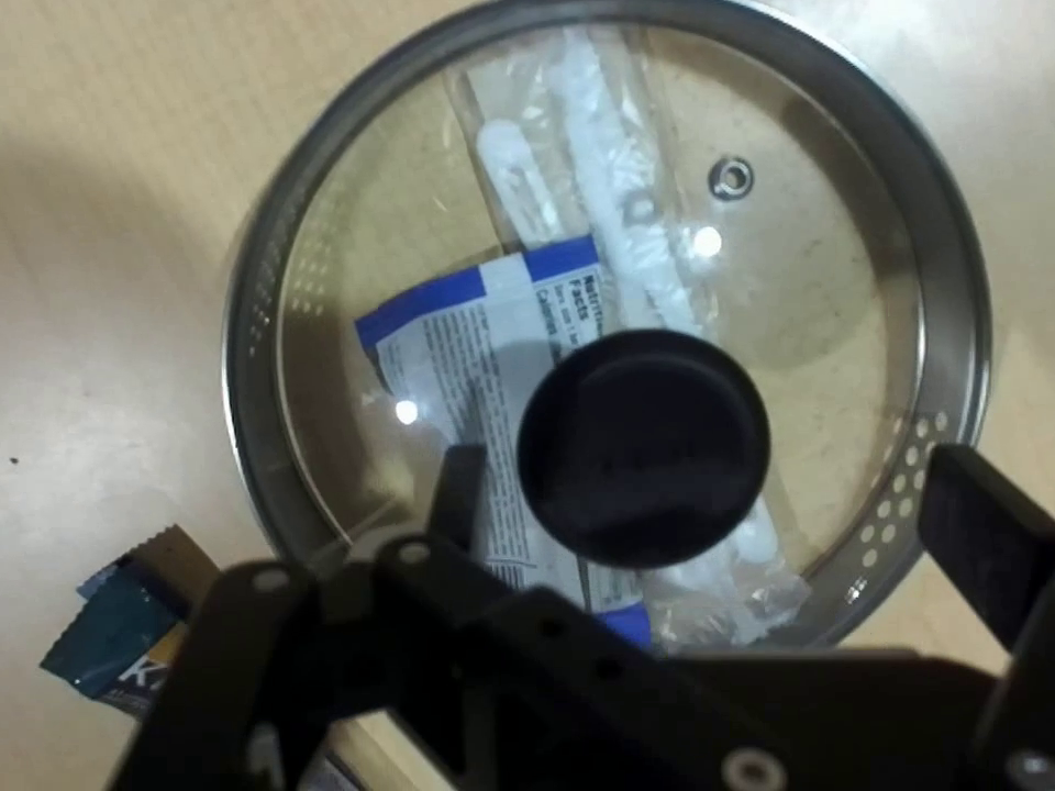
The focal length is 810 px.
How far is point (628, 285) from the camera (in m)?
0.235
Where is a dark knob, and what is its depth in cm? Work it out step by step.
Pixel: (641, 450)
Opposite edges: (518, 461), (769, 438)
Size in the image = √((769 − 518)² + (461 − 438)²) = 252 px
Real size ≈ 5.4 cm
Distance from the camera = focal length × real size ÷ size in the image = 810 × 5.4 ÷ 252 = 17.4 cm
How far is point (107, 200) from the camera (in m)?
0.228
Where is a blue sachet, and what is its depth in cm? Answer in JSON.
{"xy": [454, 352], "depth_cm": 22.4}
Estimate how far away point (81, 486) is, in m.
0.250
